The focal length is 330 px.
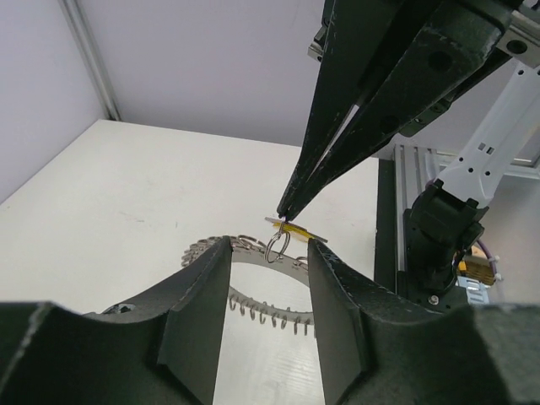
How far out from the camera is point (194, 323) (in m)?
0.081

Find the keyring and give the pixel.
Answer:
[270,315]

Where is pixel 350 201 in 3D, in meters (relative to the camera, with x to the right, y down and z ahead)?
(0.150, -0.013, 0.631)

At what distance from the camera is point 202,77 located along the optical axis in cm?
75.2

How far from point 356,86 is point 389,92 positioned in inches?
0.53

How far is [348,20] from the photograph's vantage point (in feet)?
0.382

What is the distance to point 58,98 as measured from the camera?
0.722 m

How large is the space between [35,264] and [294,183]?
1.797ft

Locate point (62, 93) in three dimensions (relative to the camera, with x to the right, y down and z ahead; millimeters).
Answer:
(-467, -255, 729)

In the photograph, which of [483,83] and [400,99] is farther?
[483,83]

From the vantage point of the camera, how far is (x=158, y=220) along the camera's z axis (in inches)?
23.66

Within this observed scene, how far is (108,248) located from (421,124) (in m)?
0.534

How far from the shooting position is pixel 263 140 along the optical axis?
830mm

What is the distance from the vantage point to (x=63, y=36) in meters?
0.707

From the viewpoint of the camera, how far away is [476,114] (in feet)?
2.162

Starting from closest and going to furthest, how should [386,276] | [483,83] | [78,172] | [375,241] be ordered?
[386,276] → [375,241] → [483,83] → [78,172]

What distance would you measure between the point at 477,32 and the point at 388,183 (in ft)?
1.958

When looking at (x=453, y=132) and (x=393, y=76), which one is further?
(x=453, y=132)
